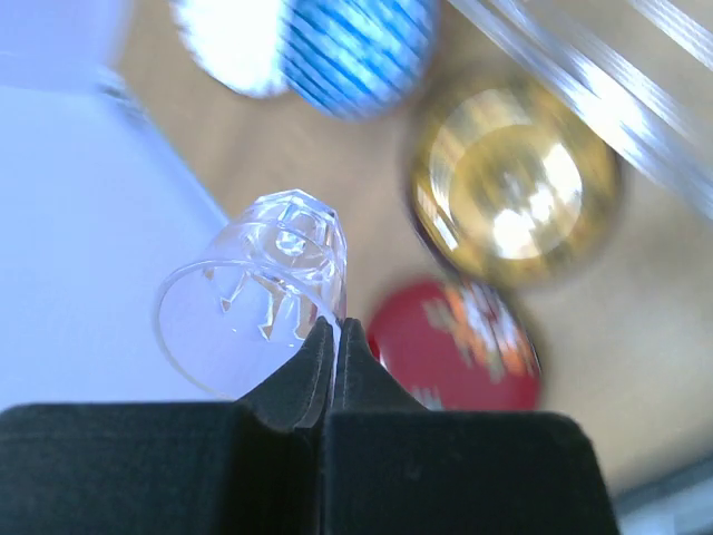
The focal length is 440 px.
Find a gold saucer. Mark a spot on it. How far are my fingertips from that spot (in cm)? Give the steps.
Where the fingertips would meet: pixel (340, 327), depth ~ 14.9 cm
Gold saucer: pixel (514, 188), depth ~ 31.6 cm
Ahead = object depth - fingertip depth = 31.6 - 14.9 = 16.7 cm
Right of the fingertips ~ 11.9 cm
Down from the fingertips ~ -8.0 cm
Straight-line distance = sqrt(ahead**2 + right**2 + down**2) = sqrt(16.7**2 + 11.9**2 + (-8.0)**2) = 22.0 cm
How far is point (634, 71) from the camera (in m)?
0.266
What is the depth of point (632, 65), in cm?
26.6
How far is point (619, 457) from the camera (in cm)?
31.4
